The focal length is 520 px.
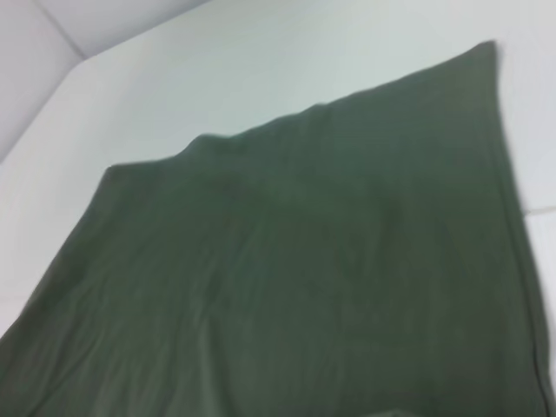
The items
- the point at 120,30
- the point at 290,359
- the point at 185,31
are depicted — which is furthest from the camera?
the point at 120,30

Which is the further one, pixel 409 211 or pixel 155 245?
pixel 155 245

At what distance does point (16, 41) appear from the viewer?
39.46 inches

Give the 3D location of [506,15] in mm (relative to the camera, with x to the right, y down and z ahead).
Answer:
(203, -177, 482)

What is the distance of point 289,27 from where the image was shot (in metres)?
0.706

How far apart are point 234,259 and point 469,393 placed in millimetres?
224

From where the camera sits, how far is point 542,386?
10.43 inches

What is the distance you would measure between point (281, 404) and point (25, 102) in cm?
89.4

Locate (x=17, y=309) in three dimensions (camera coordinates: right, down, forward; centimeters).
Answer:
(-28.3, 10.6, 56.7)

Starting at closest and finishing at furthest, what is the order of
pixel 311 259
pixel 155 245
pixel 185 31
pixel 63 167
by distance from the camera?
pixel 311 259 → pixel 155 245 → pixel 63 167 → pixel 185 31

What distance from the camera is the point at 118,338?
0.450 meters

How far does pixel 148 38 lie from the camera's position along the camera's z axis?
99.4 centimetres

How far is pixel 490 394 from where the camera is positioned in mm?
273

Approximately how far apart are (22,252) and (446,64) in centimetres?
53.3

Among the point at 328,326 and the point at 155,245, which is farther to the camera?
the point at 155,245

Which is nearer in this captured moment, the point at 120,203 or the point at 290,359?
the point at 290,359

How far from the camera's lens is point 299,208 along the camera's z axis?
447mm

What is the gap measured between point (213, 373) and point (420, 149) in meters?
0.233

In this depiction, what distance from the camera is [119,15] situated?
1015mm

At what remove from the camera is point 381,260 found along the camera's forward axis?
36.6 cm

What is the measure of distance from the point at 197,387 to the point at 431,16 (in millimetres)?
425

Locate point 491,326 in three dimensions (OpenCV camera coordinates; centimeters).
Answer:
(11.6, 6.5, 29.7)

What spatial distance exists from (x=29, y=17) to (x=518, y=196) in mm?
1011
